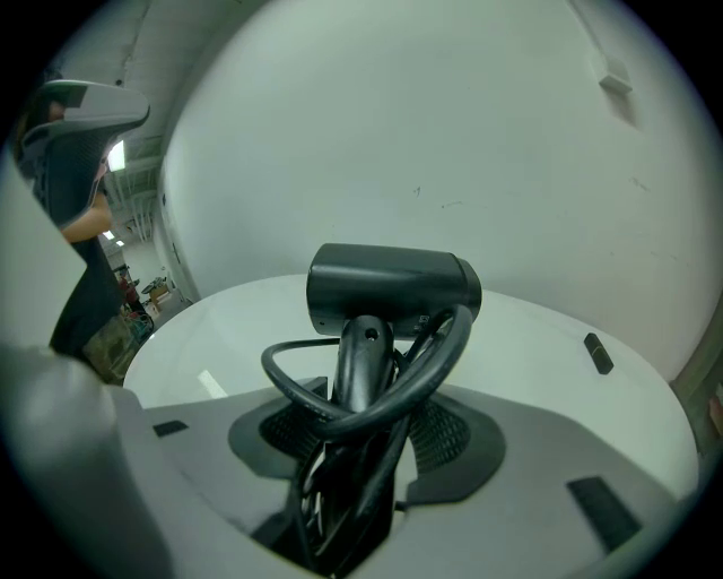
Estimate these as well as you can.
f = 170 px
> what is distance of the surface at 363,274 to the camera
approx. 10.8cm
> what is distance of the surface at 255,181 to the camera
approx. 50.1cm
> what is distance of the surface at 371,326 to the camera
approx. 10.3cm
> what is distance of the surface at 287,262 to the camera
approx. 59.4cm
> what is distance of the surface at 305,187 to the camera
approx. 43.6cm
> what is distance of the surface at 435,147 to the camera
approx. 27.6cm
